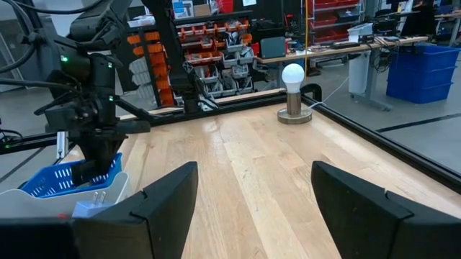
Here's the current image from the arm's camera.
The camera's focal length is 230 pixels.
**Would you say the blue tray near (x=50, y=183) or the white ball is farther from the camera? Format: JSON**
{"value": "white ball"}

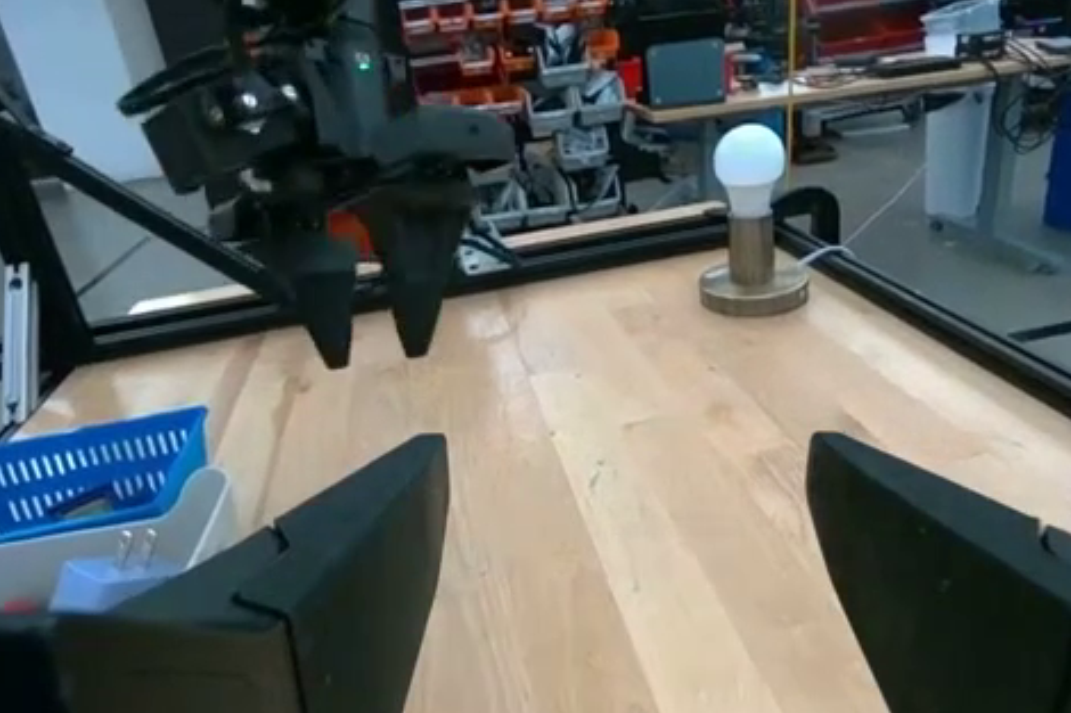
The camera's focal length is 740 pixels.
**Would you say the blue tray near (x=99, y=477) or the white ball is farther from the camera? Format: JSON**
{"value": "white ball"}

